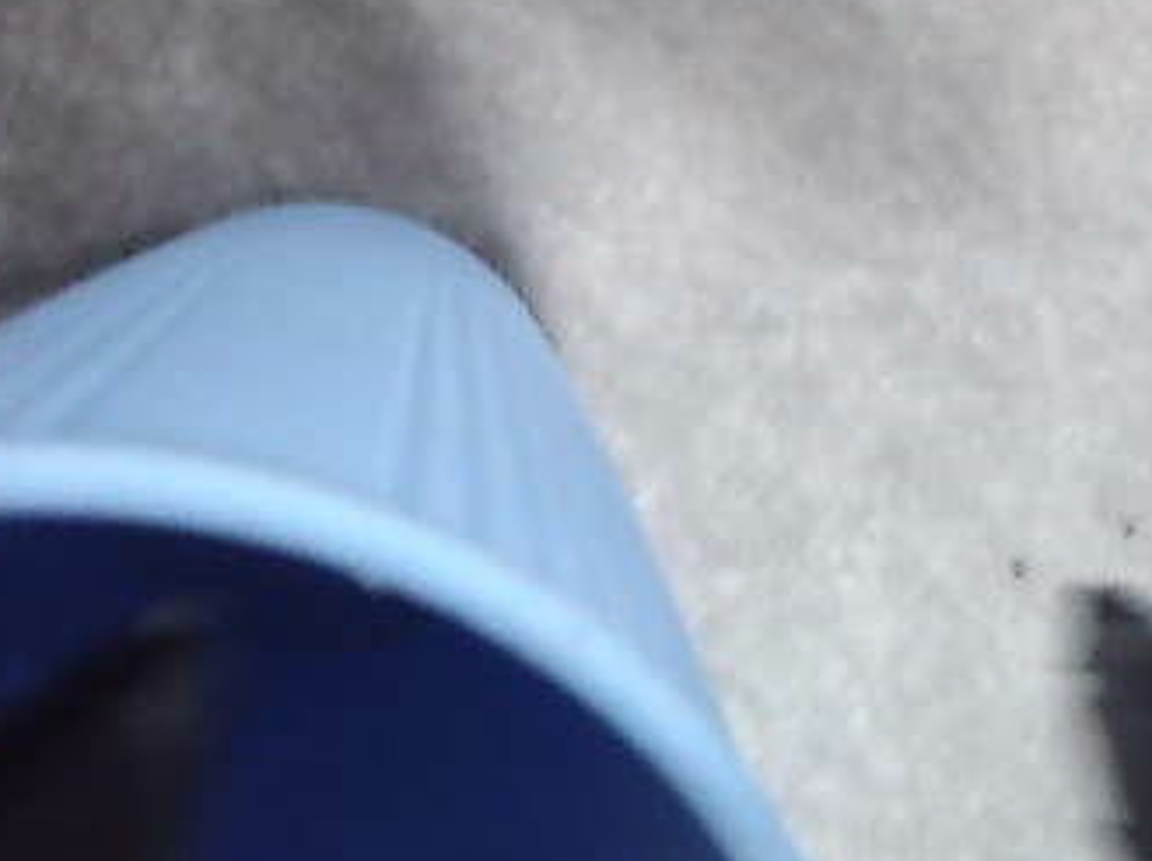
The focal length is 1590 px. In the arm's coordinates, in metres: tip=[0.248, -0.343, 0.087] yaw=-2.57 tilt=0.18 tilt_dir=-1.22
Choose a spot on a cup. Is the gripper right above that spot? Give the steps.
Cup: pixel (313, 369)
Spot straight below the gripper: (662, 642)
Error right in the image: about -0.021 m
Error up in the image: about 0.028 m
Image right, in the arm's axes = (cos(yaw), sin(yaw)) = (cos(-2.57), sin(-2.57)) = (-0.841, -0.541)
Image up, in the arm's axes = (-sin(yaw), cos(yaw)) = (0.541, -0.841)
Move = error right * image right + error up * image up = -0.021 * (-0.841, -0.541) + 0.028 * (0.541, -0.841) = (0.033, -0.012) m
New position = tip + move = (0.248, -0.343) + (0.033, -0.012) = (0.281, -0.355) m
Length of the move = sqrt(0.033^2 + (-0.012)^2) = 0.035 m
Lined up (within 0.02 m)? 0.035 >= 0.02, so no
